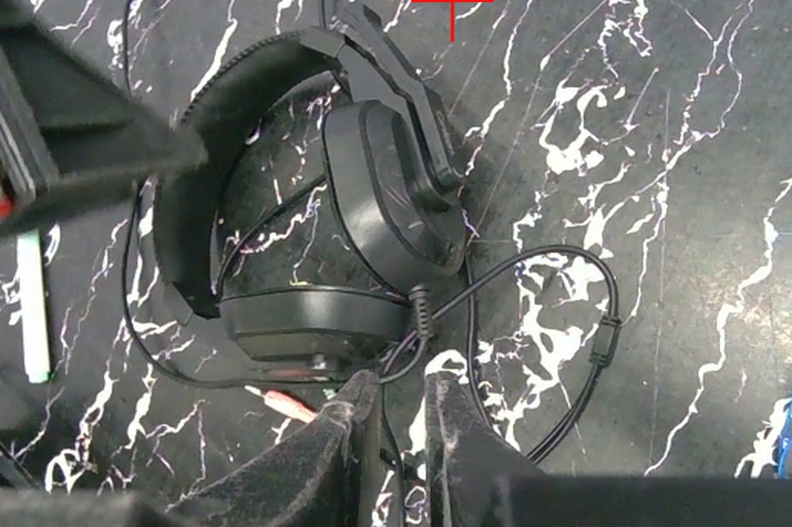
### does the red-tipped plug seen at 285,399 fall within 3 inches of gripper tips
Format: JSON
{"estimate": false}

